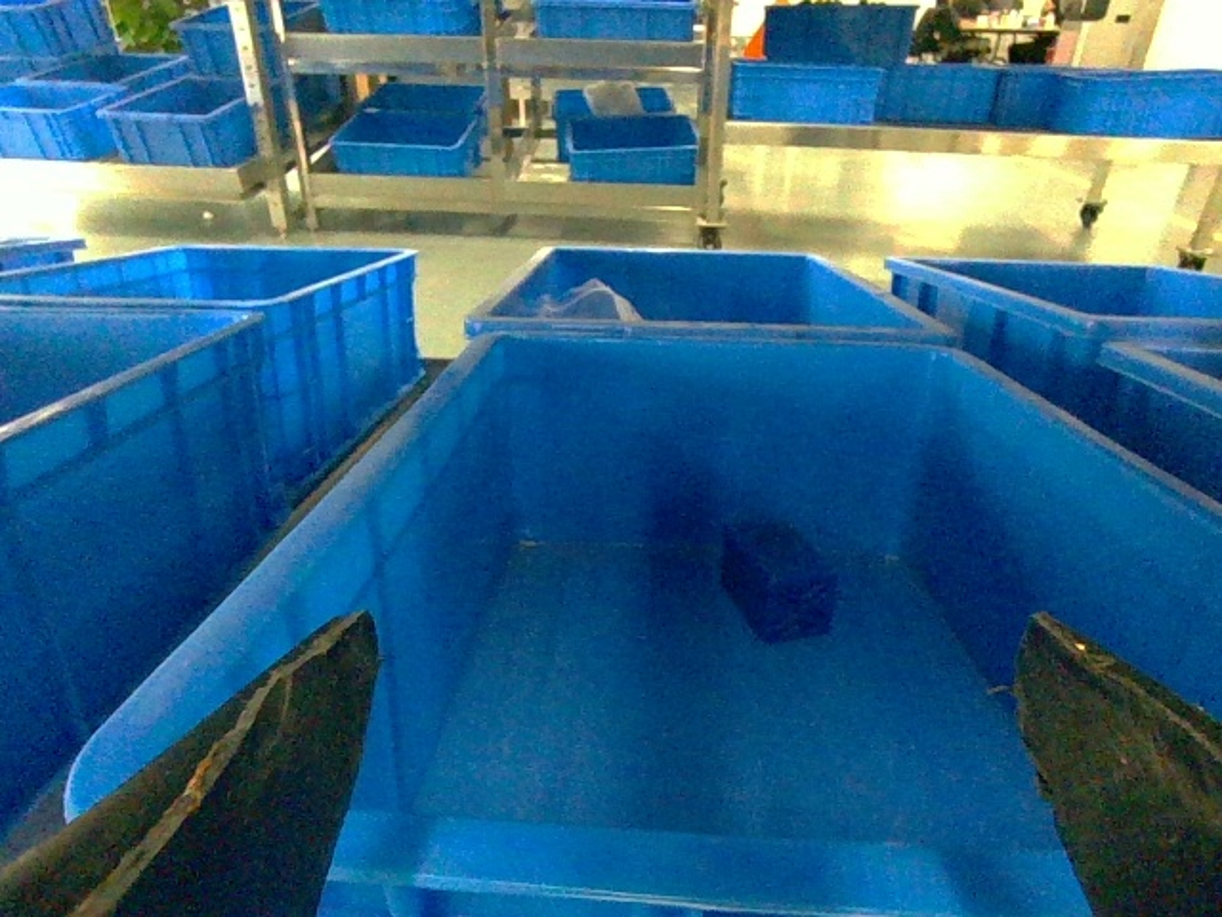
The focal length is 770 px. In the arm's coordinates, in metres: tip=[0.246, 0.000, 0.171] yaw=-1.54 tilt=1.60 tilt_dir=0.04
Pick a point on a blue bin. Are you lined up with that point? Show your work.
Blue bin: pixel (476, 440)
Going straight down, the gripper lands: below the picture
Offset right in the picture ~ -0.093 m
Offset up in the picture ~ 0.317 m
Picture right, in the arm's axes = (cos(yaw), sin(yaw)) = (cos(-1.54), sin(-1.54)) = (0.031, -1.000)
Picture up, in the arm's axes = (-sin(yaw), cos(yaw)) = (1.000, 0.031)
Move = offset right * picture right + offset up * picture up = -0.093 * (0.031, -1.000) + 0.317 * (1.000, 0.031) = (0.314, 0.103) m
New position = tip + move = (0.246, 0.000) + (0.314, 0.103) = (0.560, 0.103) m
Length of the move = sqrt(0.314**2 + 0.103**2) = 0.330 m
Lined up (within 0.02 m)? 0.330 >= 0.02, so no
